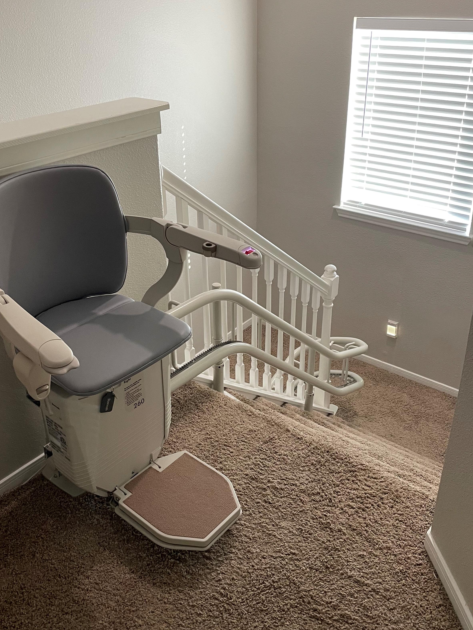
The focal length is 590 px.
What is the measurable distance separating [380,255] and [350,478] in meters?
2.71

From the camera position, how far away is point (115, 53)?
10.7 feet

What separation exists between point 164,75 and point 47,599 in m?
3.03

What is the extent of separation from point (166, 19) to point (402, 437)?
3.08 meters

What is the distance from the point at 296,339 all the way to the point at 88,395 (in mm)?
1755

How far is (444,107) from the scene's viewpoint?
12.5 feet

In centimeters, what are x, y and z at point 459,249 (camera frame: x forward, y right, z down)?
(402, 152, -45)

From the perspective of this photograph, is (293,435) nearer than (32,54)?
Yes

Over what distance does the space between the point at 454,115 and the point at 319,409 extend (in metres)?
2.07

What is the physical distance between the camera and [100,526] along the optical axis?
1.78 meters

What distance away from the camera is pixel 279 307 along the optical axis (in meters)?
3.51

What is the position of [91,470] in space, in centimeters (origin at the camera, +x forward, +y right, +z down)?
(168, -42, 45)

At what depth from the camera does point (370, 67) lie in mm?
3992

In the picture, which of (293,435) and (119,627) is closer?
(119,627)

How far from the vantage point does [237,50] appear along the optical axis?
414 centimetres

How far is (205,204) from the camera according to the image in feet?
8.80

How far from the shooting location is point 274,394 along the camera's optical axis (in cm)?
334

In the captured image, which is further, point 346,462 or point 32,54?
point 32,54

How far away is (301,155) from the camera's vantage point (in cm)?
449

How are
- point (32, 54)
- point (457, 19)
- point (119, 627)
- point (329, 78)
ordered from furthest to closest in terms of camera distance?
point (329, 78) > point (457, 19) > point (32, 54) > point (119, 627)

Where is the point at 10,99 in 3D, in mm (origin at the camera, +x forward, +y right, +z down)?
(2834, -1108, -1056)

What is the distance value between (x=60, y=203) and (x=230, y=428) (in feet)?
3.42

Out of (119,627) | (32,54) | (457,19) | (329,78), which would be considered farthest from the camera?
(329,78)
